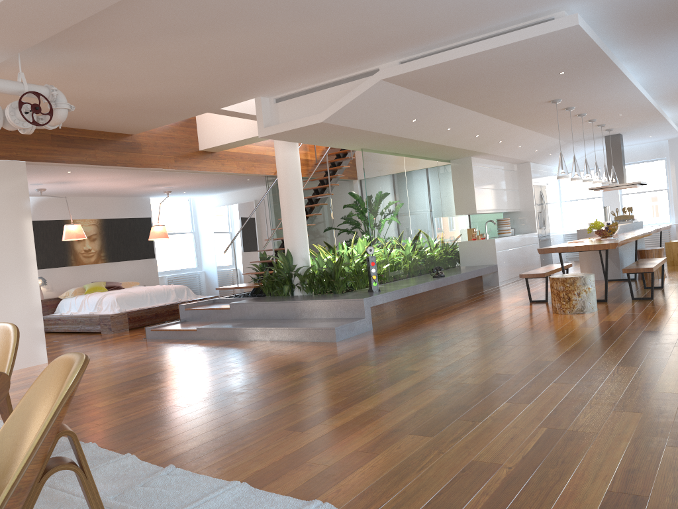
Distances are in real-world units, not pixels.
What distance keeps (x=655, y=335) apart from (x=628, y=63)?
3433mm

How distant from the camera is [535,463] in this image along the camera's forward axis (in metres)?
2.49

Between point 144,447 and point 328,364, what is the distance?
1.98 meters

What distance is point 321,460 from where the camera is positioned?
2.78 meters

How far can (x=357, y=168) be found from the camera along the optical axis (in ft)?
40.0

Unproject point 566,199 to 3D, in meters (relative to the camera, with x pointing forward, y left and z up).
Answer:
(14.36, -5.56, 1.34)

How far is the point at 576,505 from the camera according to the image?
2097mm

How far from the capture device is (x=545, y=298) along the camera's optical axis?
7.81 meters

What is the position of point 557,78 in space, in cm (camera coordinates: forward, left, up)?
(628, -233, 188)

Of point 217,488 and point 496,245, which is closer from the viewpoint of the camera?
point 217,488

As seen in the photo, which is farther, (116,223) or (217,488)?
(116,223)

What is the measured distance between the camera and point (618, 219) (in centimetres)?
1172

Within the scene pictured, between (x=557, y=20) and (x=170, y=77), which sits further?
(x=170, y=77)

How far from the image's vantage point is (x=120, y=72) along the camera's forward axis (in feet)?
17.0

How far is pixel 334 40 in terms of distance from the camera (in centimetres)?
493

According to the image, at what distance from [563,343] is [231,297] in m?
5.40

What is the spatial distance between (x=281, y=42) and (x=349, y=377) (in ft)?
9.05

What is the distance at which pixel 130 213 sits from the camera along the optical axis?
11.9 m

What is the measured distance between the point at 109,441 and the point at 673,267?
990 cm

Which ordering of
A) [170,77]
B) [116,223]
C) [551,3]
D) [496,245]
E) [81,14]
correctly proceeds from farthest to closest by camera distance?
[116,223], [496,245], [170,77], [551,3], [81,14]

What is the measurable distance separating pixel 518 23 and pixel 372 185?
3.52m

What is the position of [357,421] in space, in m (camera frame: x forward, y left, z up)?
(3.32, -0.10, -0.94)

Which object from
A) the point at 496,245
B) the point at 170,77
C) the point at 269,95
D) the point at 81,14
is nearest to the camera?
the point at 81,14
